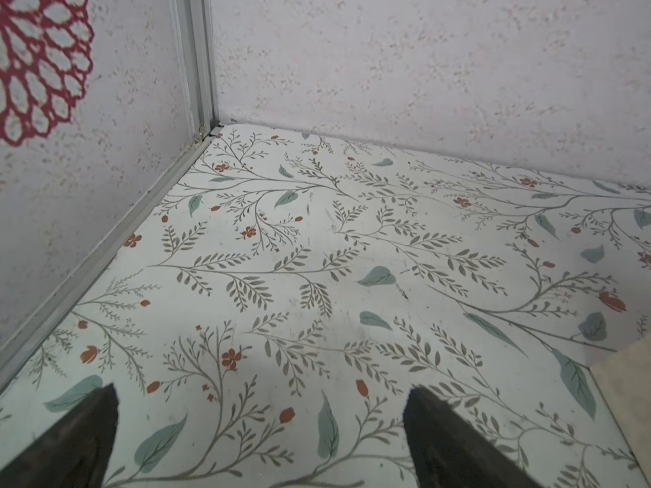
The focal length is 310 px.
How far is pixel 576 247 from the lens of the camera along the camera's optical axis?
0.327 m

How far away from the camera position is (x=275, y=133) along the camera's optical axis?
40.4cm

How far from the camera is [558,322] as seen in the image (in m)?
0.266

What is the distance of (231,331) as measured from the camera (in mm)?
212

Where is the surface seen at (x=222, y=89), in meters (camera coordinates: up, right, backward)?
(0.217, -0.155, -0.429)

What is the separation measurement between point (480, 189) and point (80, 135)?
0.409m

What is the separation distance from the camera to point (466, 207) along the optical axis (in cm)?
34.7

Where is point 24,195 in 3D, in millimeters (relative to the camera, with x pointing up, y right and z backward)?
(37, -244, -205)

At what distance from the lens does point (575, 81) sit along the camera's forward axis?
388mm

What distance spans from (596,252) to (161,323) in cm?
36.8

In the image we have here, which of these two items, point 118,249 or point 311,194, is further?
point 311,194

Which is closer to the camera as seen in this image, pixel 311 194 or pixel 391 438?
pixel 391 438

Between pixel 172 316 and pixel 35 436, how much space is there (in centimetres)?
9.6

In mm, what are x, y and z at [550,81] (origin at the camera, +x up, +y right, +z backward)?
(167, 237, -390)

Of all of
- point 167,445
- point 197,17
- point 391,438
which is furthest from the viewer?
point 197,17

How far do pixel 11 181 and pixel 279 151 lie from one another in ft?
0.875

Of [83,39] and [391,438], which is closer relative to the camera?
[391,438]

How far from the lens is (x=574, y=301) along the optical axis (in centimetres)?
28.2

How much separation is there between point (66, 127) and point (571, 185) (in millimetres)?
514

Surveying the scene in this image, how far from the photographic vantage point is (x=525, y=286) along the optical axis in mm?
286

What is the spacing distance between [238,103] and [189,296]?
32.2cm

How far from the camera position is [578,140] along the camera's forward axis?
0.428 meters

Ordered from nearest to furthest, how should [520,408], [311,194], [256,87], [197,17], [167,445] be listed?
[167,445]
[520,408]
[311,194]
[197,17]
[256,87]
